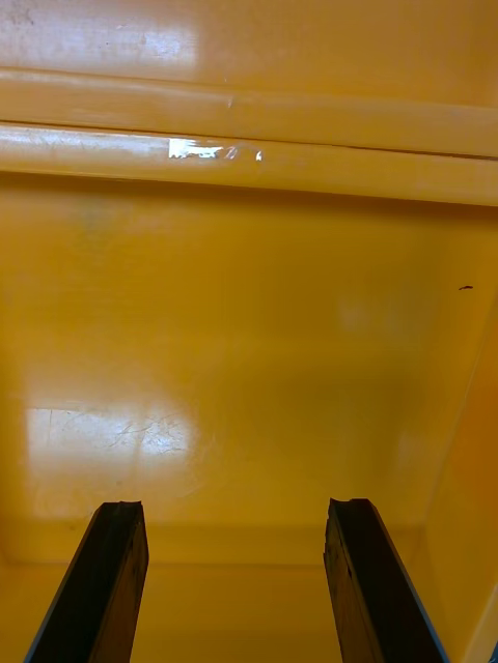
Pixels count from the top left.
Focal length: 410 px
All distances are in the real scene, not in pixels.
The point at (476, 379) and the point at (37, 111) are 260 mm apart.
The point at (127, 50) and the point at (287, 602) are 345 mm apart.
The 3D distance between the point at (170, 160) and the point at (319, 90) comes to 94 mm.
